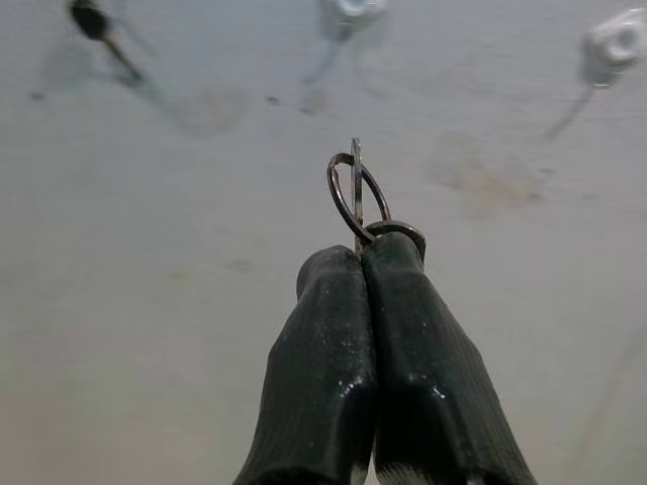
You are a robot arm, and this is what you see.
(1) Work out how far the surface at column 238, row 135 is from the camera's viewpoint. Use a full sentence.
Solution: From the lens, the surface at column 238, row 135 is about 405 millimetres away.
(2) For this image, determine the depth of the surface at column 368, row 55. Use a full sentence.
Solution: The range from the camera to the surface at column 368, row 55 is 372 millimetres.
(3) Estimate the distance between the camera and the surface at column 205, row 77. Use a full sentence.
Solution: The range from the camera to the surface at column 205, row 77 is 386 millimetres.
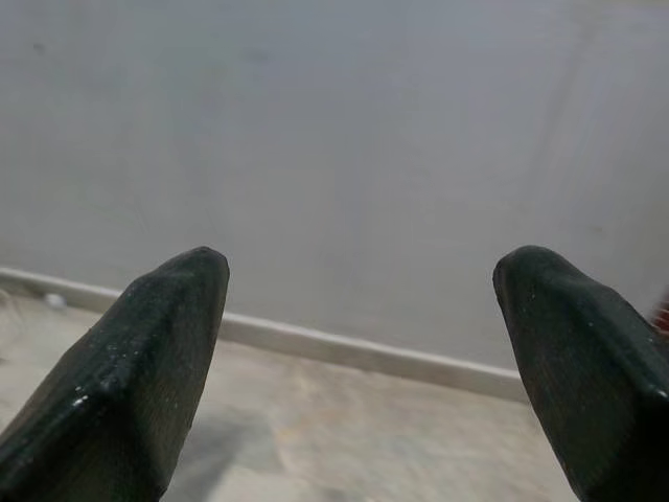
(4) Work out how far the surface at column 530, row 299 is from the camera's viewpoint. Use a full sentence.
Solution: From the lens, the surface at column 530, row 299 is about 83 millimetres away.
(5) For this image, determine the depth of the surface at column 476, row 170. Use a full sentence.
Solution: The range from the camera to the surface at column 476, row 170 is 721 millimetres.
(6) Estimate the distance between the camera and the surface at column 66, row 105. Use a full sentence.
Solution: The range from the camera to the surface at column 66, row 105 is 768 millimetres.
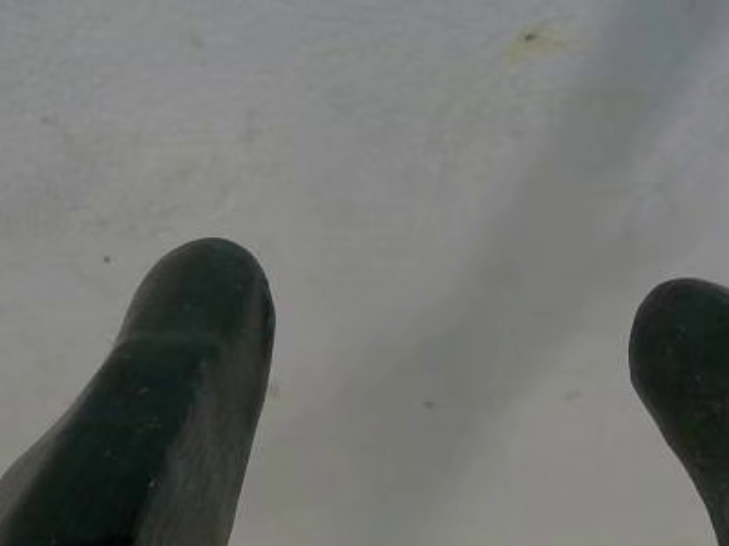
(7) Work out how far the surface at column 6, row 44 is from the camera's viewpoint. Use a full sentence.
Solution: From the lens, the surface at column 6, row 44 is about 278 millimetres away.
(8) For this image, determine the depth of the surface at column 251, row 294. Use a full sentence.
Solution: The range from the camera to the surface at column 251, row 294 is 94 millimetres.
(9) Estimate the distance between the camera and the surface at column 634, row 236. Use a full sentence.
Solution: The range from the camera to the surface at column 634, row 236 is 341 millimetres.
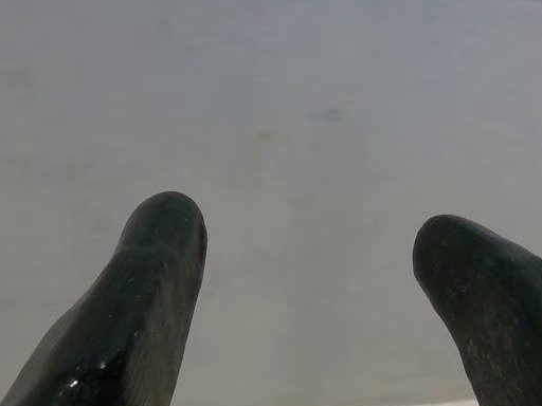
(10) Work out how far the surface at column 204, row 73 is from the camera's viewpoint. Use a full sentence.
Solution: From the lens, the surface at column 204, row 73 is about 426 millimetres away.
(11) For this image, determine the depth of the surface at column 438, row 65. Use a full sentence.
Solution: The range from the camera to the surface at column 438, row 65 is 458 millimetres.
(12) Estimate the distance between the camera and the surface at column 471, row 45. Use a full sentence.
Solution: The range from the camera to the surface at column 471, row 45 is 453 millimetres.
